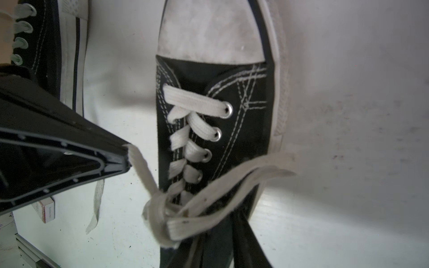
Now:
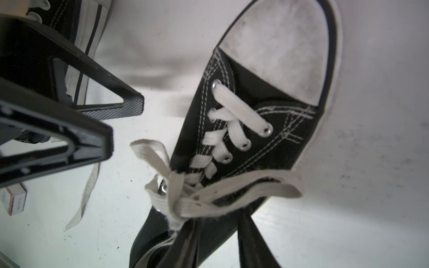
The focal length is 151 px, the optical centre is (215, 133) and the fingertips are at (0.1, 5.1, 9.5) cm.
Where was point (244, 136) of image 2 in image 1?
[208, 125]
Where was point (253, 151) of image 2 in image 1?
[226, 137]
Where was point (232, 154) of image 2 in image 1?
[209, 150]
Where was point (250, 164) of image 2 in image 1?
[230, 152]
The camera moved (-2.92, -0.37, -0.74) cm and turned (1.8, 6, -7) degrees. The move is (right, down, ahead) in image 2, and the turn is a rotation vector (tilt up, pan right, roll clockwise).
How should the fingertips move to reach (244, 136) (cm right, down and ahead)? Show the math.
Match in image 1: (208, 125)
Lens distortion: small
With the camera's turn undone = (208, 125) rotated by (-1.8, -6, 7) degrees = (193, 128)
Shift in x = 193 - 244 = -51 px
Pixels from centre = 193 - 215 = -22 px
Depth = (focal length × move right - pixels from centre × move ahead) / shift = (151 × (-2.92) - (-22) × (-0.74)) / (-51) = (-440.92 - 16.28) / (-51) = -457.2 / (-51) = 9.0 cm
Right of the camera = (x - centre x) × depth / focal length = (244 - 215) × 9.0 / 151 = 1.7 cm
Down from the camera = (y - centre y) × depth / focal length = (136 - 133) × 9.0 / 151 = 0.2 cm
Offset = (right, down, depth) - fingertips = (1.7, 0.2, 9.0) - (0.1, 5.1, 9.5) = (1.6, -4.9, -0.5) cm
If I closed now, would that point be between the fingertips? no
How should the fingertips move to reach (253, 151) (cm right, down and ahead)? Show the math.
Match in image 1: (226, 137)
Lens distortion: small
With the camera's turn undone = (226, 137) rotated by (-1.8, -6, 7) degrees = (209, 142)
Shift in x = 209 - 253 = -44 px
Pixels from centre = 209 - 215 = -6 px
Depth = (focal length × move right - pixels from centre × move ahead) / shift = (151 × (-2.92) - (-6) × (-0.74)) / (-44) = (-440.92 - 4.44) / (-44) = -445.36 / (-44) = 10.1 cm
Right of the camera = (x - centre x) × depth / focal length = (253 - 215) × 10.1 / 151 = 2.5 cm
Down from the camera = (y - centre y) × depth / focal length = (151 - 133) × 10.1 / 151 = 1.2 cm
Offset = (right, down, depth) - fingertips = (2.5, 1.2, 10.1) - (0.1, 5.1, 9.5) = (2.4, -3.9, 0.6) cm
If I closed now, would that point be between the fingertips? no
